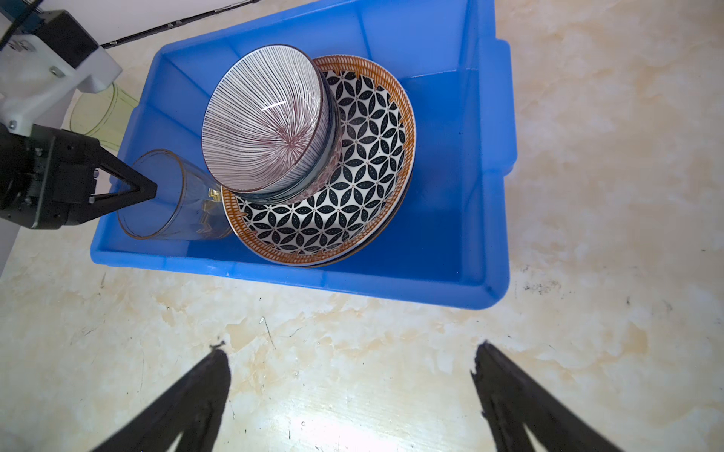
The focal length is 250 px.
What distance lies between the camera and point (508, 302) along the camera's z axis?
0.214 m

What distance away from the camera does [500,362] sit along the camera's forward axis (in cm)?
8.1

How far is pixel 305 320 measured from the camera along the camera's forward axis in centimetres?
26.5

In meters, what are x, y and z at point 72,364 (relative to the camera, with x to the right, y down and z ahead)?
(-0.389, 0.196, 0.353)

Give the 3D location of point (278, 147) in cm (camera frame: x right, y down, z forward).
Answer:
(-6.8, -5.9, 23.9)

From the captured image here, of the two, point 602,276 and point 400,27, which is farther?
point 400,27

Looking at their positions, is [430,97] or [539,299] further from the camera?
[430,97]

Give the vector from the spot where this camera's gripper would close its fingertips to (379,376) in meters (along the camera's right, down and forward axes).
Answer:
(0.027, 0.088, 0.136)

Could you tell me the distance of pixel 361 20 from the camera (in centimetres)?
23.8

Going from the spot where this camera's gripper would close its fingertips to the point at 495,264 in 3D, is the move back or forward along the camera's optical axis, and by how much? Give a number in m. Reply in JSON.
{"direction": "forward", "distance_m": 0.044}

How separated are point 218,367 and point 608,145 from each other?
318 mm

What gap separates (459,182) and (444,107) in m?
0.082

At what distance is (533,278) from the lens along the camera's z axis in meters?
0.213

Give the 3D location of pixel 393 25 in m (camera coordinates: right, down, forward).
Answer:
(0.039, -0.167, 0.239)

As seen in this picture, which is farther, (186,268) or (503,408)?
(186,268)

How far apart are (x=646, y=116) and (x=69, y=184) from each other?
470 millimetres

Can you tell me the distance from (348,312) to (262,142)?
176mm

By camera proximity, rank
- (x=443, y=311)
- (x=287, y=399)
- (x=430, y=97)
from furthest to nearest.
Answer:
(x=430, y=97) → (x=287, y=399) → (x=443, y=311)

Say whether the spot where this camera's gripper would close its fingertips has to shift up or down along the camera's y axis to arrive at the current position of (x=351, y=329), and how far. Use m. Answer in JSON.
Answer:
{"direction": "down", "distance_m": 0.055}

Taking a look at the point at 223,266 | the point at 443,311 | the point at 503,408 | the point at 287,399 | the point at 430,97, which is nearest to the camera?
the point at 503,408

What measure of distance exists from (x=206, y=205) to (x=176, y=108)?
14.7 cm

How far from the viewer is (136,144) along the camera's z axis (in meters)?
0.280

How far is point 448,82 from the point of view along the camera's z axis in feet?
0.912

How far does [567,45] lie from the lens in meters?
0.253

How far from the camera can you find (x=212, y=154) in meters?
0.213

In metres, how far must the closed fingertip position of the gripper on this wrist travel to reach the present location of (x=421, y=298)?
0.066

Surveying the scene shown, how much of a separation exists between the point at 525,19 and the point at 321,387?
416mm
